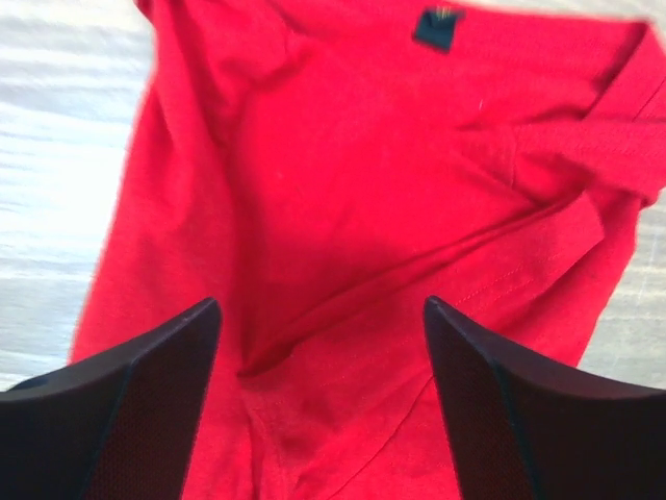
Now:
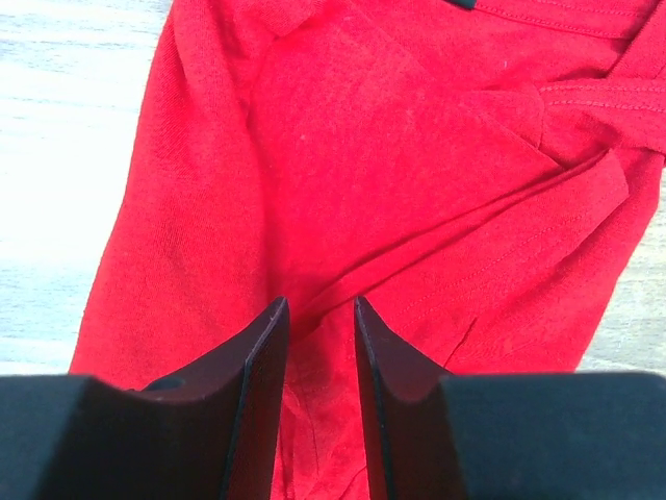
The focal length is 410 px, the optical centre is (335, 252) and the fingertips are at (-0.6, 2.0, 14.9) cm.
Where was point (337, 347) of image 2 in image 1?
[308, 376]
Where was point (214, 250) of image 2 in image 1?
[189, 279]
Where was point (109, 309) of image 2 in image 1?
[97, 330]
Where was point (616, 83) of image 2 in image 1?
[591, 126]
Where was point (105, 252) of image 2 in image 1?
[92, 281]
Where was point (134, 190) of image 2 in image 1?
[118, 227]
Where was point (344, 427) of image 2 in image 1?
[315, 454]
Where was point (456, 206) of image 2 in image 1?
[429, 242]
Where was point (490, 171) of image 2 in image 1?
[464, 208]
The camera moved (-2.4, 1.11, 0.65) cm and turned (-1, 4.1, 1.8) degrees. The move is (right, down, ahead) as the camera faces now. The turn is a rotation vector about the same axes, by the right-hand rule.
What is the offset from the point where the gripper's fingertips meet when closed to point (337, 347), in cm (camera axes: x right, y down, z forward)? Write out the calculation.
Match in image 1: (308, 376)
Lens distortion: small
With the camera's turn undone = (308, 376) rotated by (1, -4.1, -1.8) degrees = (282, 370)
Shift in x = 282 - 337 = -55 px
Pixels from centre = 282 - 335 = -53 px
Depth = (focal length · move right - pixels from centre · move ahead) / shift = (410 · (-2.4) - (-53) · 0.65) / (-55) = (-984 - (-34.45)) / (-55) = -949.55 / (-55) = 17.3 cm
Right of the camera = (x - centre x) · depth / focal length = (337 - 335) · 17.3 / 410 = 0.1 cm
Down from the camera = (y - centre y) · depth / focal length = (347 - 252) · 17.3 / 410 = 4.0 cm
Offset = (right, down, depth) - fingertips = (0.1, 4.0, 17.3) - (-0.6, 2.0, 14.9) = (0.7, 2.0, 2.4) cm
Between the fingers? no
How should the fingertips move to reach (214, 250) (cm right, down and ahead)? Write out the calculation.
Match in image 1: (189, 279)
Lens distortion: small
With the camera's turn undone = (189, 279) rotated by (1, -4.1, -1.8) degrees = (156, 278)
Shift in x = 156 - 214 = -58 px
Pixels from centre = 156 - 335 = -179 px
Depth = (focal length · move right - pixels from centre · move ahead) / shift = (410 · (-2.4) - (-179) · 0.65) / (-58) = (-984 - (-116.35)) / (-58) = -867.65 / (-58) = 15.0 cm
Right of the camera = (x - centre x) · depth / focal length = (214 - 335) · 15.0 / 410 = -4.4 cm
Down from the camera = (y - centre y) · depth / focal length = (250 - 252) · 15.0 / 410 = -0.1 cm
Offset = (right, down, depth) - fingertips = (-4.4, -0.1, 15.0) - (-0.6, 2.0, 14.9) = (-3.8, -2.1, 0.1) cm
Between the fingers? no
